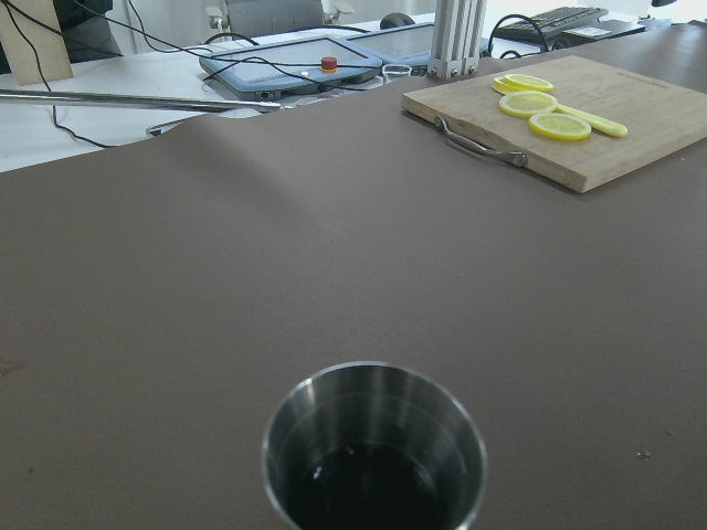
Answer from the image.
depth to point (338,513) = 13 centimetres
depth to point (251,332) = 30 centimetres
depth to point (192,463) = 23 centimetres
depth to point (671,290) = 34 centimetres
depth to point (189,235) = 37 centimetres
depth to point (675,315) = 32 centimetres
